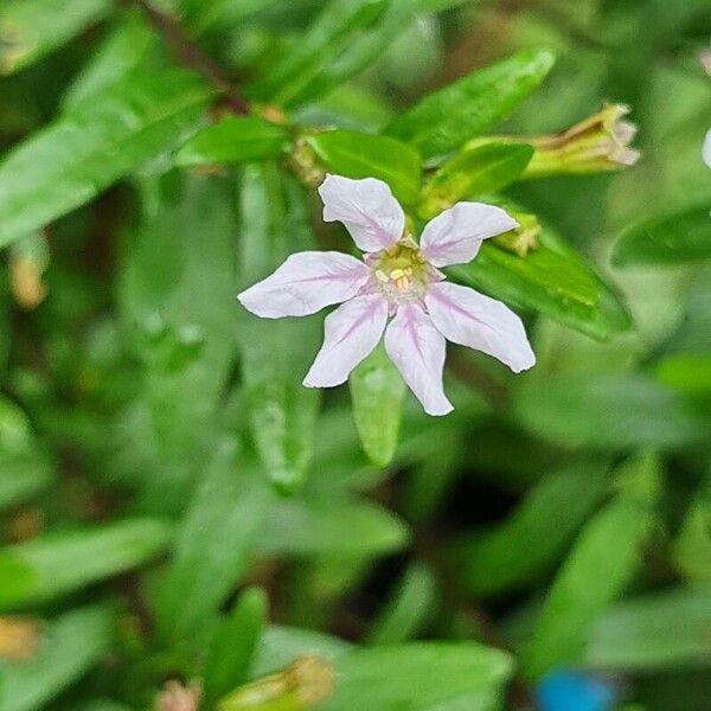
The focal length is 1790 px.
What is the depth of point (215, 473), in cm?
10.3
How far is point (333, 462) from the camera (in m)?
0.11
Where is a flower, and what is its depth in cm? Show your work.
Pixel: (395, 292)
Edge pixels: (281, 266), (520, 322)
Size in pixels = sqrt((520 - 281)^2 + (322 - 266)^2) = 245 px
True size ≈ 1.1 cm
Depth = focal length * true size / size in pixels = 1790 * 1.1 / 245 = 8.0 cm
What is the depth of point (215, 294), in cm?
9.9
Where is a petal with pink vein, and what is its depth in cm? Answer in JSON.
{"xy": [306, 284], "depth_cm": 8.0}
